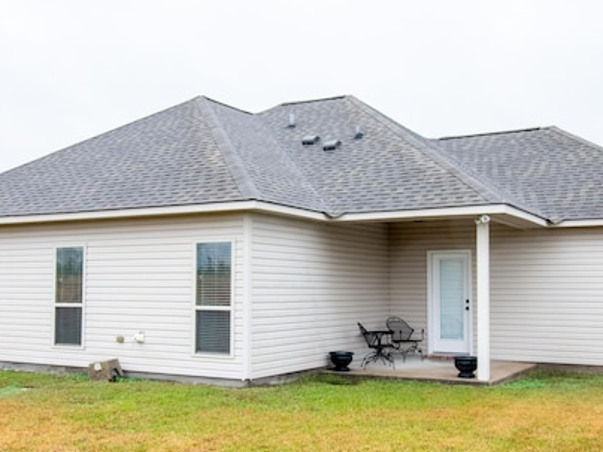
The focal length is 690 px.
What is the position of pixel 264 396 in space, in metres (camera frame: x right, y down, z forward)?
(-0.46, 2.14, 8.62)

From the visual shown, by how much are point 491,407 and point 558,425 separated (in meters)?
1.12

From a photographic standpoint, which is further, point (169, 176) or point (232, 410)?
point (169, 176)

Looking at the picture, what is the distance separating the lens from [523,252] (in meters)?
12.1

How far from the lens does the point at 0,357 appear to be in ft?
38.0

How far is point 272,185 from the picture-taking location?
404 inches

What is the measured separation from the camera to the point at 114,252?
1061 cm

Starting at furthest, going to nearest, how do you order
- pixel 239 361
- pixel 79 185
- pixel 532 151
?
pixel 532 151 > pixel 79 185 > pixel 239 361

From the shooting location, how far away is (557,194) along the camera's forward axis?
12213 mm

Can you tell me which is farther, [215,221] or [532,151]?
[532,151]

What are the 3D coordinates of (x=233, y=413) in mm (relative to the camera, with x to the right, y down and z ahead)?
(-740, 2050, 7455)

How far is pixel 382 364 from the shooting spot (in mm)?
11594

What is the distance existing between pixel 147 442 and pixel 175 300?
3934 mm

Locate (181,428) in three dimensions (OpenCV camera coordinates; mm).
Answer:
(-1180, 1993, 6711)

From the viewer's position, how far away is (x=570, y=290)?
11665 millimetres

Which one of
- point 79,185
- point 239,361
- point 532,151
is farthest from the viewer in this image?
point 532,151

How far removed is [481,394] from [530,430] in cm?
230

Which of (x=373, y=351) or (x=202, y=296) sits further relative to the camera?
(x=373, y=351)

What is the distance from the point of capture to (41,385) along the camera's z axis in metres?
9.70

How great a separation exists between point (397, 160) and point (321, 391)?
4498 millimetres

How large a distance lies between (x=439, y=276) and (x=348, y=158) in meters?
2.71

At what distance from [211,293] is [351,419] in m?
3.25

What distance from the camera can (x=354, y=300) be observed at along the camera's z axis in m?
11.8
